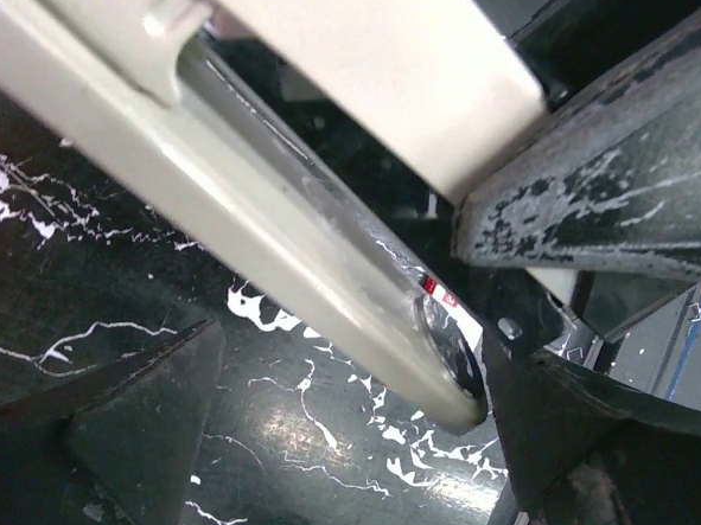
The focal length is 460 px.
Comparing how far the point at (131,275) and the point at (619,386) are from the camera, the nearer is the point at (619,386).
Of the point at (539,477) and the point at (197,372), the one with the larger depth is the point at (197,372).
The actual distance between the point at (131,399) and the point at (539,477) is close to 9 centimeters.
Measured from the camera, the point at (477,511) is 27 centimeters away.
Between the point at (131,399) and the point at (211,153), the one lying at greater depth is the point at (131,399).
